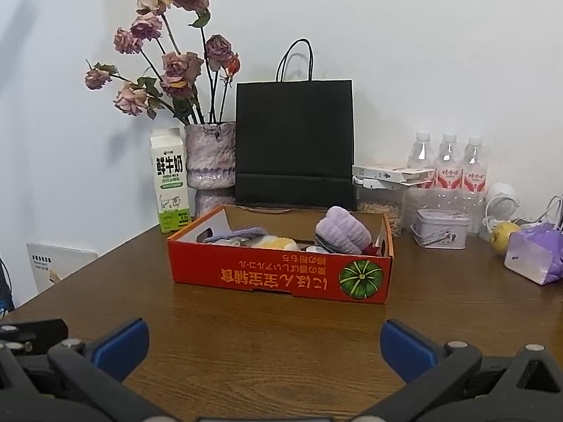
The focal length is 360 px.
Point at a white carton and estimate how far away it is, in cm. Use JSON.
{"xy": [167, 150], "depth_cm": 76.3}
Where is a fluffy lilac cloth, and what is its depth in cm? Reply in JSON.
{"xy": [340, 230], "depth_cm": 51.8}
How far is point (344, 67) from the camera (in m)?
0.745
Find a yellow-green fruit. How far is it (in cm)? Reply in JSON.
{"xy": [500, 236], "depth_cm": 59.2}
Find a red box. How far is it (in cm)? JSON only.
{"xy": [335, 277], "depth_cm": 47.8}
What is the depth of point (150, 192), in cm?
100.0
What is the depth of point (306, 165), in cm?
73.3
